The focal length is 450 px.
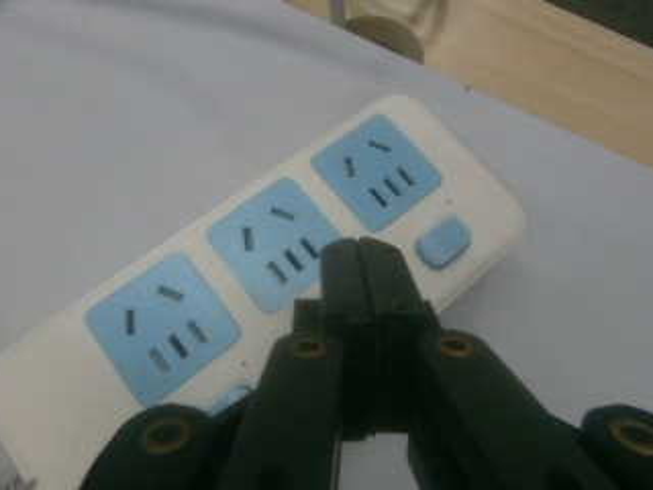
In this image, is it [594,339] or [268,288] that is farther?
[594,339]

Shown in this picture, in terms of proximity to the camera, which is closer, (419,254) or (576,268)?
(419,254)

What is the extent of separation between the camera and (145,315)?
0.13 m

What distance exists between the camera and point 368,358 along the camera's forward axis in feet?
0.26

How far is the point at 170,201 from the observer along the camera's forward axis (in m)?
0.17

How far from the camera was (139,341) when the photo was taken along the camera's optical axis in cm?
12.5

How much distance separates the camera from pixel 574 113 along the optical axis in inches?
9.14

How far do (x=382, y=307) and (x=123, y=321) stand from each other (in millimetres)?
84

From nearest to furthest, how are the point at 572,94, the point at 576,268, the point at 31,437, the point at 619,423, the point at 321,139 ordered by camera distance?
the point at 619,423
the point at 31,437
the point at 321,139
the point at 576,268
the point at 572,94

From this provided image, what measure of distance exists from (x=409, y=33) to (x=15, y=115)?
7.56 inches

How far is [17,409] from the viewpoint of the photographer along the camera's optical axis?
117 millimetres

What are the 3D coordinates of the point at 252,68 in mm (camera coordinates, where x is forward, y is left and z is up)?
(195, 33, 78)

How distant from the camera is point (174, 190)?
0.17 m

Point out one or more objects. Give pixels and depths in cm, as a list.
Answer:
- small blue switch button [443,243]: 14.3 cm

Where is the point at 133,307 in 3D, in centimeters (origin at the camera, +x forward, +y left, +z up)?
(12.8, 5.6, -1.8)

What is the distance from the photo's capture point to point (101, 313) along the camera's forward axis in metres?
0.13

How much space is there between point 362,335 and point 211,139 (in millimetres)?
131

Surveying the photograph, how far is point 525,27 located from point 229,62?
169 millimetres
